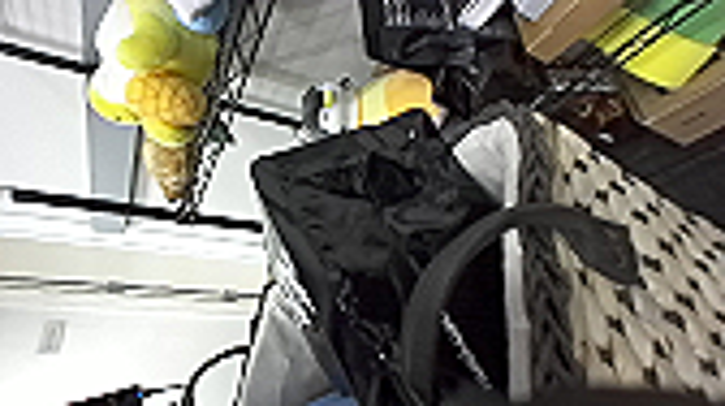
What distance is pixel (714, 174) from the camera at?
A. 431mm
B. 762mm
B
